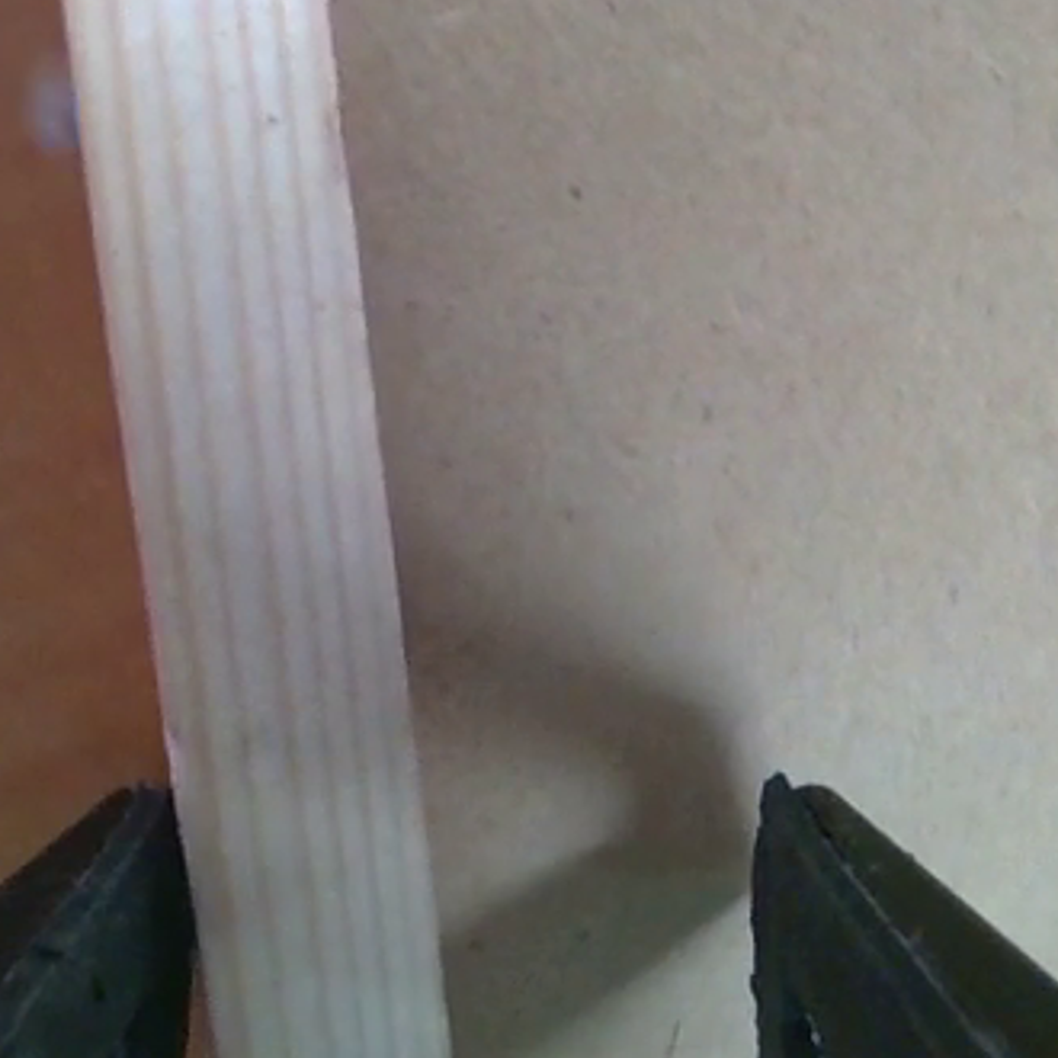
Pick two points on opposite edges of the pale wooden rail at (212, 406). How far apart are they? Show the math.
Real size ≈ 1.6 cm
Opposite edges: (120, 419), (368, 385)
Size in pixels = √((368 − 120)² + (419 − 385)²) = 250 px
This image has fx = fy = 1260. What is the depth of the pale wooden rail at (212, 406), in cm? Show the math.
Depth = focal length × real size / size in pixels = 1260 × 1.6 / 250 = 8.1 cm
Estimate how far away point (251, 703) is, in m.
0.08
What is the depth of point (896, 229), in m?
0.11
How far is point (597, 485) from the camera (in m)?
0.10
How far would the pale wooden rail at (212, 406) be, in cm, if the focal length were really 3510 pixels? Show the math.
Depth = focal length × real size / size in pixels = 3510 × 1.6 / 250 = 22.5 cm
